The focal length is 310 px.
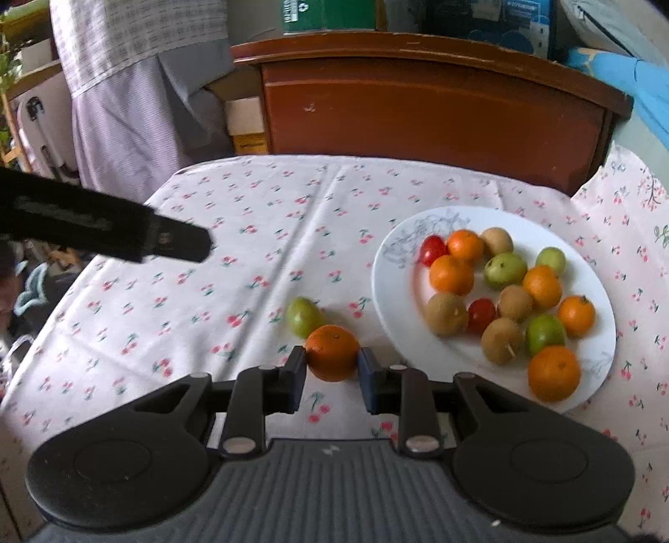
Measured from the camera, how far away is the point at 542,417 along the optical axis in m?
0.057

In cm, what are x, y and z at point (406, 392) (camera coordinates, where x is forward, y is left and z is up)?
(8.0, -2.1, -3.1)

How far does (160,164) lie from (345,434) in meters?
0.582

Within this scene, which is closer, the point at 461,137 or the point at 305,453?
the point at 305,453

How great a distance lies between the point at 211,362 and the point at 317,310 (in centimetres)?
8.0

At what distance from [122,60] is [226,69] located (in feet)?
0.770

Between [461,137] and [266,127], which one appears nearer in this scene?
[461,137]

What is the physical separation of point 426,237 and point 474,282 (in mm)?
57

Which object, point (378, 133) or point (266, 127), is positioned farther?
point (266, 127)

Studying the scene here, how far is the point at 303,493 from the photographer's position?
0.044m

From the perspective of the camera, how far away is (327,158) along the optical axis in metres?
0.379

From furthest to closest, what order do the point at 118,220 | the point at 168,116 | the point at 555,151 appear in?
the point at 168,116
the point at 555,151
the point at 118,220

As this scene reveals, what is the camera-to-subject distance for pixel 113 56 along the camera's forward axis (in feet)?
1.124

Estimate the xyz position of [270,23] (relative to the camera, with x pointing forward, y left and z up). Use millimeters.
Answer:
(585, 154, 661)

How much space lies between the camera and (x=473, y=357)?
0.574ft

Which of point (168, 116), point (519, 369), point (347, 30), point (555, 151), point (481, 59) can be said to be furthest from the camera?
point (168, 116)

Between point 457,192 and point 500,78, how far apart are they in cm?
14.7

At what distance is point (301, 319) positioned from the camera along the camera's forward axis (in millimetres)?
194

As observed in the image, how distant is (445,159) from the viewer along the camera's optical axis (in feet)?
1.138

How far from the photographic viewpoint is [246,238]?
11.18 inches

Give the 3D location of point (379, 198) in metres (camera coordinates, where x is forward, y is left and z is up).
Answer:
(0.312, -0.051, 0.085)

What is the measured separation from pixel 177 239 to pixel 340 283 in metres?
0.134

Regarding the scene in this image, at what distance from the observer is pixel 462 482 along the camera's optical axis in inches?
1.71
